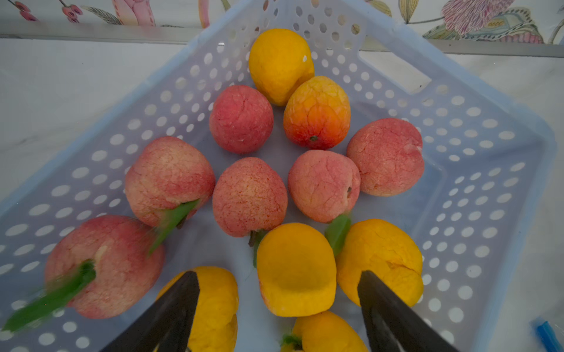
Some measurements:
Operator: To stack the green leaf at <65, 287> on top of the red peach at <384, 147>, which way across the picture must the green leaf be moved, left or right?
Robot: right
Operator: Is a small rightward camera yaw a good way to centre the green leaf?
Robot: no
Operator: If the red peach is handed over to where the yellow fruit at <280, 64> sits, which way does it travel in the image, right or left?
Robot: left
Operator: If pixel size alone were used to judge real size, would that method overestimate or underestimate the yellow fruit at <280, 64> relative to the green leaf?
Robot: underestimate
Operator: Which side should I shove the fruit basket at <465, 213> from, right or left, so it slides out of the frame across the more distant side edge?
Robot: right
Operator: Of right or left, which half of the picture lacks the part of the fruit basket at <465, 213>?
Robot: left
